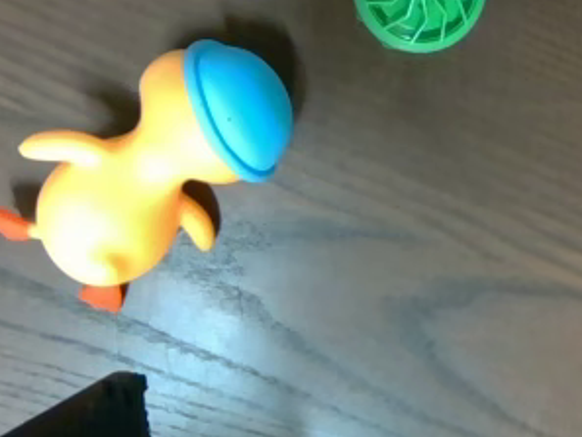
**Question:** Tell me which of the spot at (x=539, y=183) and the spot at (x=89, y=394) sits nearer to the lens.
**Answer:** the spot at (x=89, y=394)

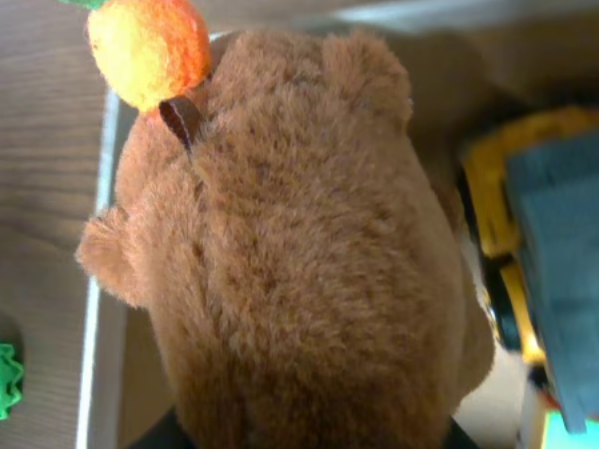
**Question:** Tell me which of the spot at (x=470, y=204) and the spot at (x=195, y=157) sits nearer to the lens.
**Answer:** the spot at (x=195, y=157)

